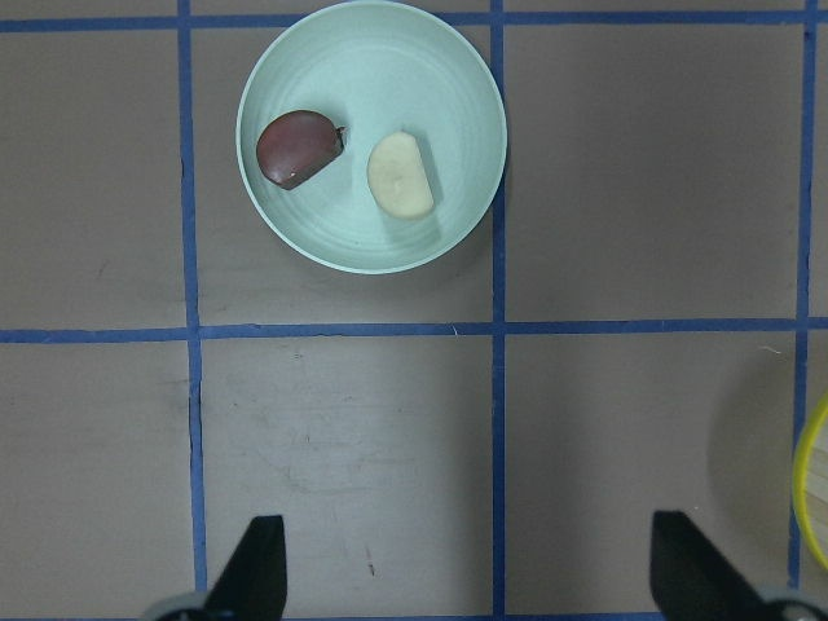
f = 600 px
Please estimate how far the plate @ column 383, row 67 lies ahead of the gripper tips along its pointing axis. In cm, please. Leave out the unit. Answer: 32.4
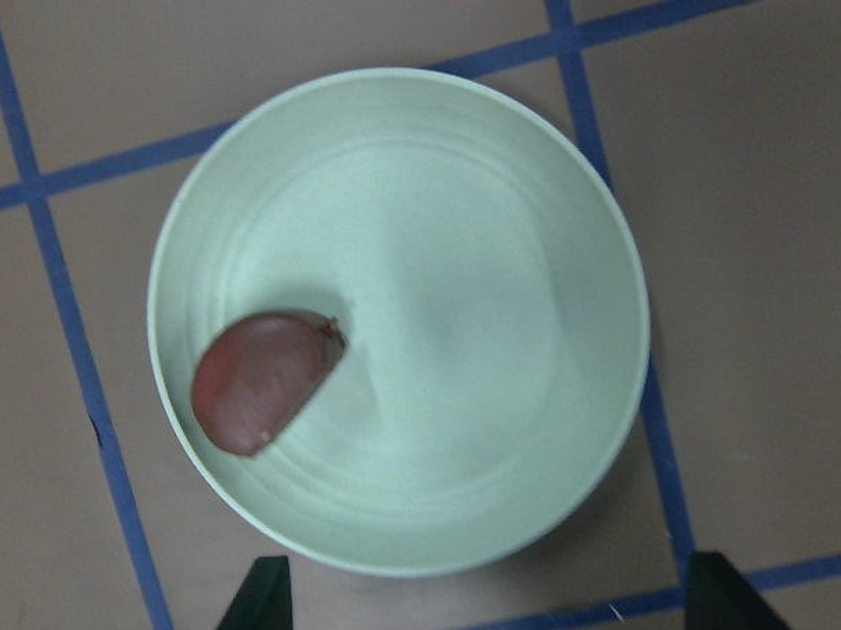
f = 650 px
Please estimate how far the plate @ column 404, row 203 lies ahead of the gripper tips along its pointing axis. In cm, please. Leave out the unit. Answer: 11.9
